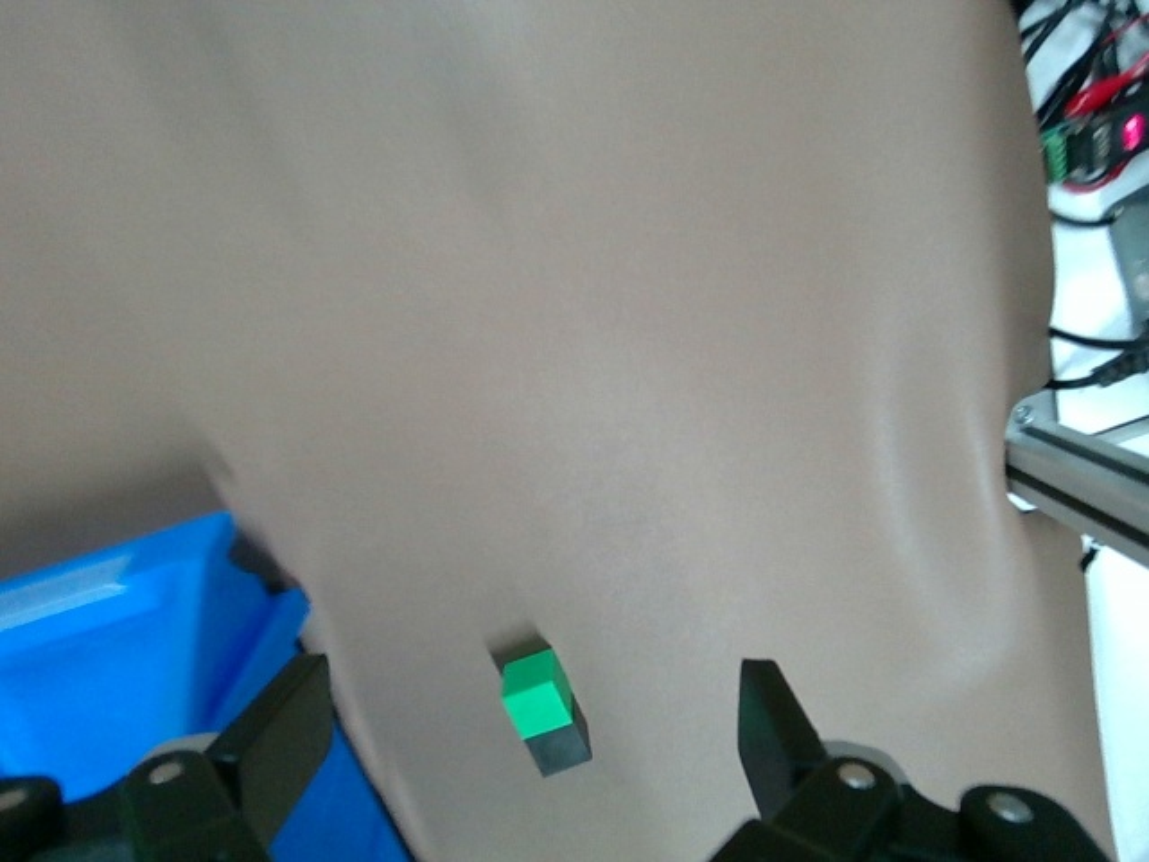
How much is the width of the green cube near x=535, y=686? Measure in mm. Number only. 44
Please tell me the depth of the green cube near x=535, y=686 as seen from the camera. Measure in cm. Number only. 42.7
